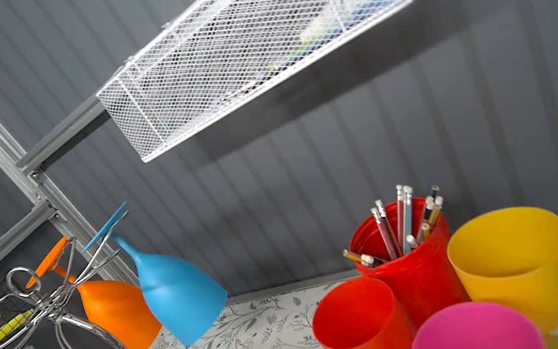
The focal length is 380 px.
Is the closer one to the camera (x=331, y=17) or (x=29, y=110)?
(x=331, y=17)

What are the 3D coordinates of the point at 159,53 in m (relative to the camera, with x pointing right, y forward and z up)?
(-0.143, 0.453, 0.131)

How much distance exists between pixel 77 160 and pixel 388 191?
0.61 m

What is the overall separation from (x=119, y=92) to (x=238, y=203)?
0.29 meters

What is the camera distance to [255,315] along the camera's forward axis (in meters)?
0.71

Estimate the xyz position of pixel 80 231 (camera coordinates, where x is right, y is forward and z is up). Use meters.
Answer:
(-0.474, 0.850, -0.128)

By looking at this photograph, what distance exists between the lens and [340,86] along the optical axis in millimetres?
542

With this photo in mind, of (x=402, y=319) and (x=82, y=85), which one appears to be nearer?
(x=402, y=319)

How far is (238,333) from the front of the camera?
69.5 centimetres

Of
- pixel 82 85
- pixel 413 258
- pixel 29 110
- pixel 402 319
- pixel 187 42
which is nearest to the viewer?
pixel 402 319

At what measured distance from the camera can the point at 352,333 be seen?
39.2cm

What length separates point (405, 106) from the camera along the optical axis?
532mm

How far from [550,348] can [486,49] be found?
1.030 ft

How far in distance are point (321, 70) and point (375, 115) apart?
9.4 cm

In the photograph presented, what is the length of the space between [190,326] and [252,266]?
359 mm

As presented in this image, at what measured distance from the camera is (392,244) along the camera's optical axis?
1.548 ft

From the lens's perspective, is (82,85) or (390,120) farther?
(82,85)

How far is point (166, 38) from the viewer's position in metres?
0.45

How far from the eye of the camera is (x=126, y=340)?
18.57 inches

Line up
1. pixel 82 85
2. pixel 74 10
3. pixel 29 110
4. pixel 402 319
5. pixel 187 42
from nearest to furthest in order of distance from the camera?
pixel 402 319, pixel 187 42, pixel 74 10, pixel 82 85, pixel 29 110

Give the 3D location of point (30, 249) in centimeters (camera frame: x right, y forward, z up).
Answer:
(-54.1, 76.3, -15.4)

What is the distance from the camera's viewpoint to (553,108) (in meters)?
0.49

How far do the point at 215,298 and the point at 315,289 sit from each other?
0.28m
